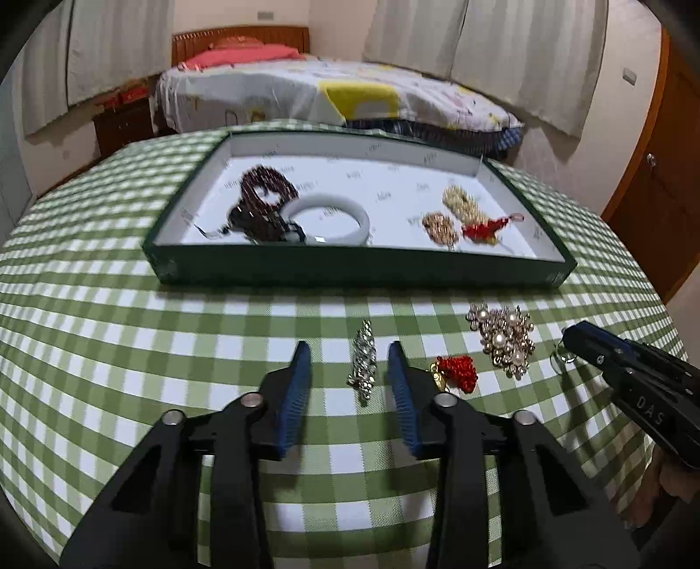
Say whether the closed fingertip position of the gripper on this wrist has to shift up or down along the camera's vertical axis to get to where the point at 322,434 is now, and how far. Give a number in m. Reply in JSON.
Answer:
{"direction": "down", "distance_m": 0.036}

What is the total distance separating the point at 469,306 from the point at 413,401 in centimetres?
11.3

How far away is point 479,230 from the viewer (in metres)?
0.220

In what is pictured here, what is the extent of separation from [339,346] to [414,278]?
0.213 feet

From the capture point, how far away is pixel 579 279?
0.223 meters

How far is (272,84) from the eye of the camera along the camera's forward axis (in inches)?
18.99

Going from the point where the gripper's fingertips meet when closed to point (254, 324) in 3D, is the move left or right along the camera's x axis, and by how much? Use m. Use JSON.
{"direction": "left", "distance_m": 0.054}

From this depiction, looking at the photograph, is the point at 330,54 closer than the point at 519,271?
No

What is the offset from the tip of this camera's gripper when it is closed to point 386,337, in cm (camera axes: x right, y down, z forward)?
(2.1, -0.3, 2.0)

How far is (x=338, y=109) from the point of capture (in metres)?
0.456

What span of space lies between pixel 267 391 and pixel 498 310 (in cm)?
16.5

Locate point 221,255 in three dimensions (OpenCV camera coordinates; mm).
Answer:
(-72, -15, 137)

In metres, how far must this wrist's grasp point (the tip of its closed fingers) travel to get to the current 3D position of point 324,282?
0.051

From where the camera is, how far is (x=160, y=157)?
284 mm

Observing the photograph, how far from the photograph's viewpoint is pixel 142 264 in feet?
0.524

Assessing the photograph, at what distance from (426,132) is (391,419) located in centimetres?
78.7

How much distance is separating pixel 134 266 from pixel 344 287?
16.3 centimetres

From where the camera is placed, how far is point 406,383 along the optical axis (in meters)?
0.092

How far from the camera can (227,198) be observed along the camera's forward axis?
22.1cm

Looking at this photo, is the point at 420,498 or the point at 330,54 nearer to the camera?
the point at 420,498

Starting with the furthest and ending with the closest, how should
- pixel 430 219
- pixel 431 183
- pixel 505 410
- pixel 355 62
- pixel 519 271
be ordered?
pixel 355 62
pixel 431 183
pixel 430 219
pixel 519 271
pixel 505 410

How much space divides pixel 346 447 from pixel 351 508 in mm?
30

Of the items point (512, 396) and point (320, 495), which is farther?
point (512, 396)

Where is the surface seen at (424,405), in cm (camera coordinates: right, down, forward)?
(2.4, 4.0, 8.0)

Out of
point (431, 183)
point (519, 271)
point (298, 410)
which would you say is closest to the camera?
point (298, 410)

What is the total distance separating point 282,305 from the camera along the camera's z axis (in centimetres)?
15.6

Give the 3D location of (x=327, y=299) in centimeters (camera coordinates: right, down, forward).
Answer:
(-1.4, 1.0, 16.3)
